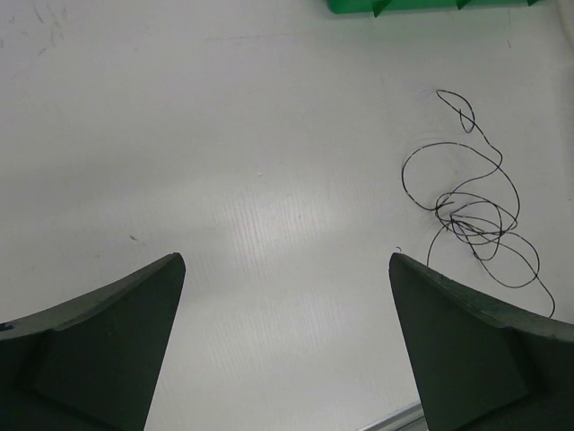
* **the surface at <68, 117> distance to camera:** 31.8 centimeters
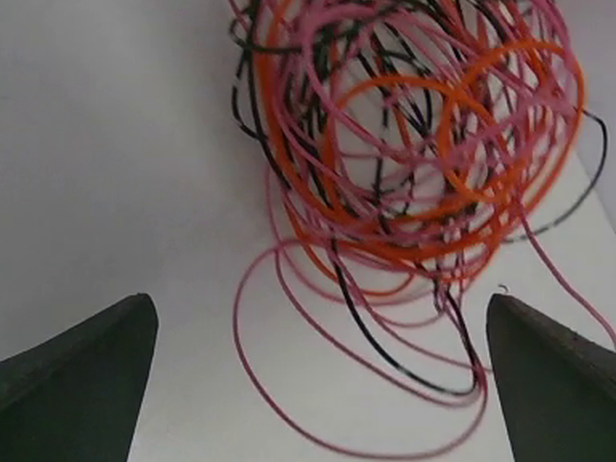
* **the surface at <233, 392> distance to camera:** 18.4 centimeters
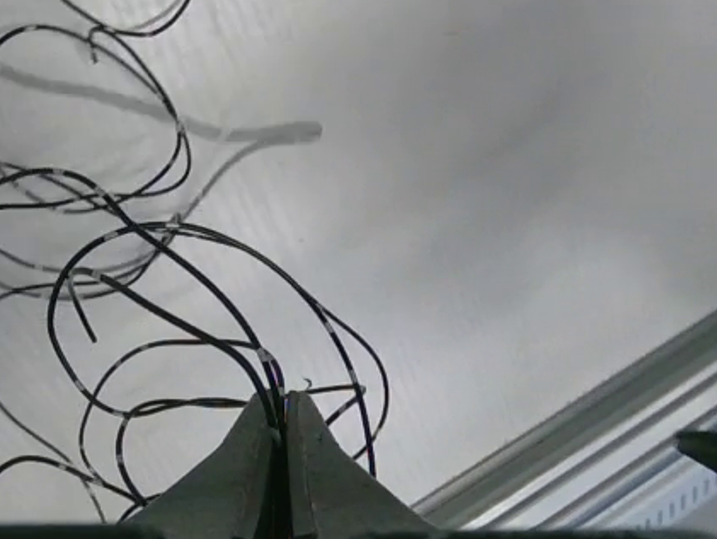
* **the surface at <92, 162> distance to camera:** 22.9 centimeters
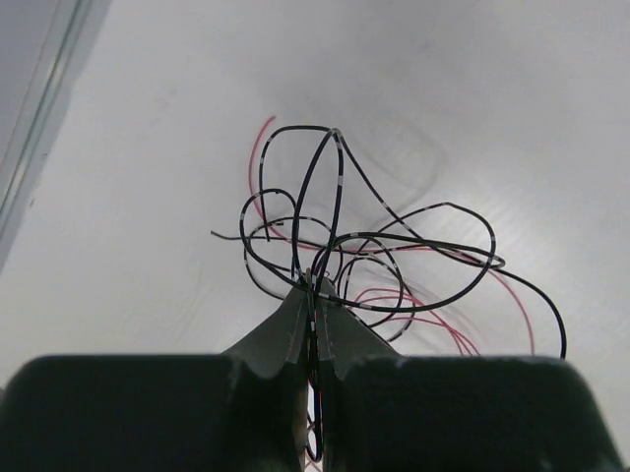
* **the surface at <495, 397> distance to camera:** 3.1 centimeters
